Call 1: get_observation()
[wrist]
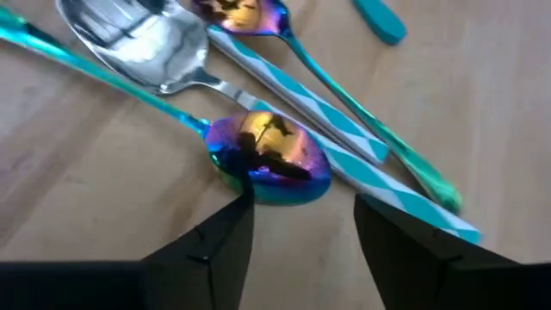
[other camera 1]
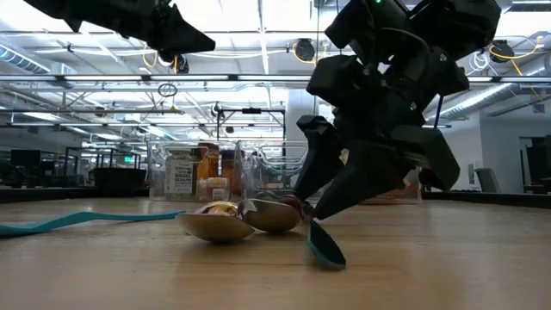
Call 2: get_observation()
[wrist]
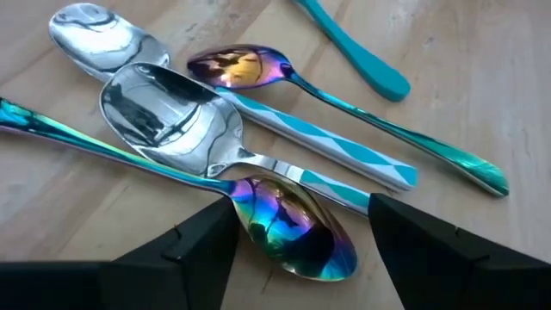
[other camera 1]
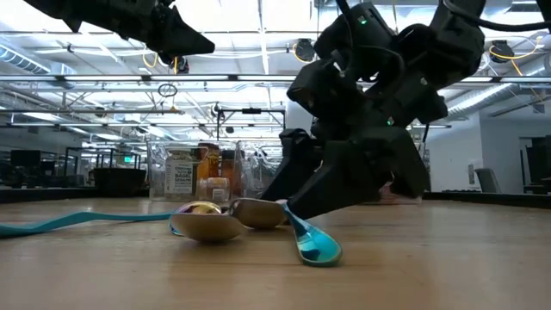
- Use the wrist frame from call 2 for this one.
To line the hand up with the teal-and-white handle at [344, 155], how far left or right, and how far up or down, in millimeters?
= 17 to the right, 16 up
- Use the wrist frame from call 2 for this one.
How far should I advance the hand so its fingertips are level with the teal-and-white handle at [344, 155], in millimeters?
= 10
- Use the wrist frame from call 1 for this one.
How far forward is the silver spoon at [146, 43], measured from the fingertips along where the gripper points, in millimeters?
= 28
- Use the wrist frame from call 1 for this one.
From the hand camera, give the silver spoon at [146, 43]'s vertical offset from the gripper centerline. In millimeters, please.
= 59 up
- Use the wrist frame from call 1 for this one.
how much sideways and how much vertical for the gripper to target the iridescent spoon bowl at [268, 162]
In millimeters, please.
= 14 to the left, 20 up
